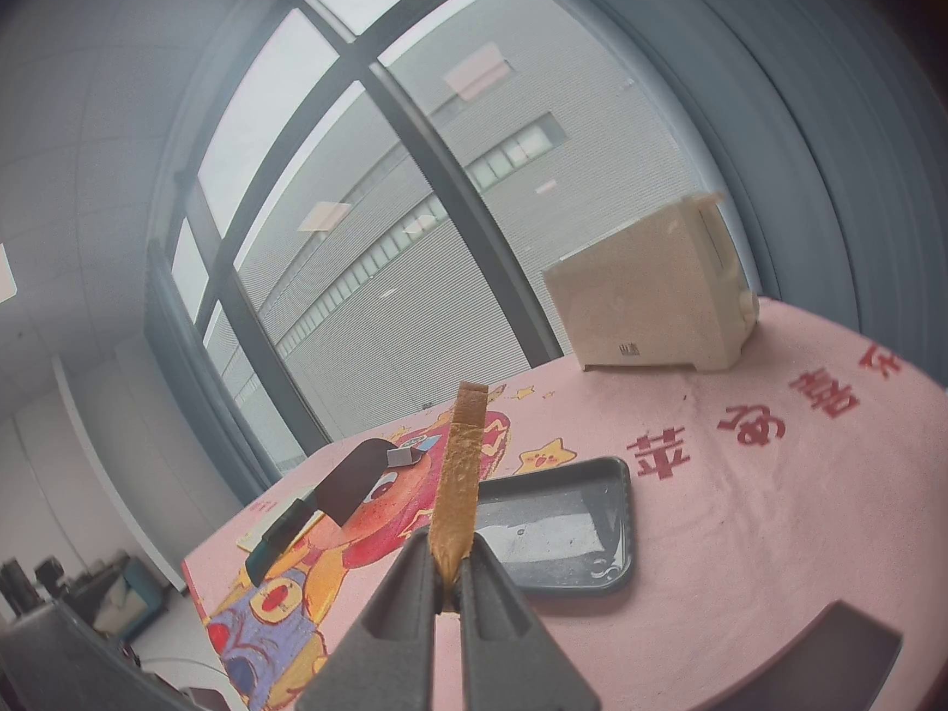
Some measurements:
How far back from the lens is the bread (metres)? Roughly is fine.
0.08 m
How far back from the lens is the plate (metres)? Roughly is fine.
0.18 m
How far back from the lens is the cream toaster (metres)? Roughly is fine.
0.24 m
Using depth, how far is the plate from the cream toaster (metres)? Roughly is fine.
0.23 m
